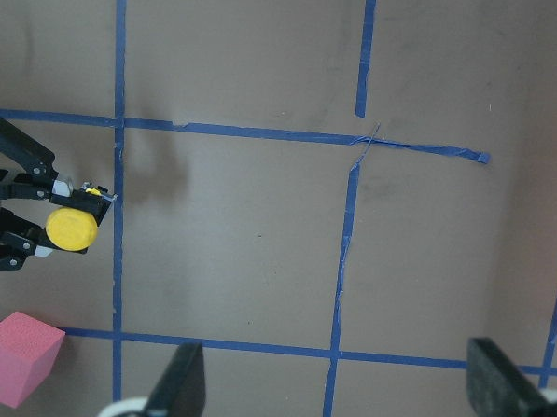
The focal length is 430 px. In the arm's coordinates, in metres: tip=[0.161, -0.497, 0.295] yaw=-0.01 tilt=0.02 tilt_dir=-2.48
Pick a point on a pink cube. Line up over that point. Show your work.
Pink cube: at (30, 342)
Going straight down, the gripper lands at: (318, 217)
Error right in the image ≈ -0.302 m
Error up in the image ≈ -0.123 m
Image right, in the arm's axes = (cos(yaw), sin(yaw)) = (cos(-0.01), sin(-0.01)) = (1.000, -0.010)
Image up, in the arm's axes = (-sin(yaw), cos(yaw)) = (0.010, 1.000)
Move = error right × image right + error up × image up = -0.302 × (1.000, -0.010) + (-0.123) × (0.010, 1.000) = (-0.303, -0.120) m
New position = tip + move = (0.161, -0.497) + (-0.303, -0.120) = (-0.142, -0.617) m
Distance to move = √((-0.303)² + (-0.120)²) = 0.326 m
Lined up to begin with (within 0.02 m)? 0.326 ≥ 0.02, so no
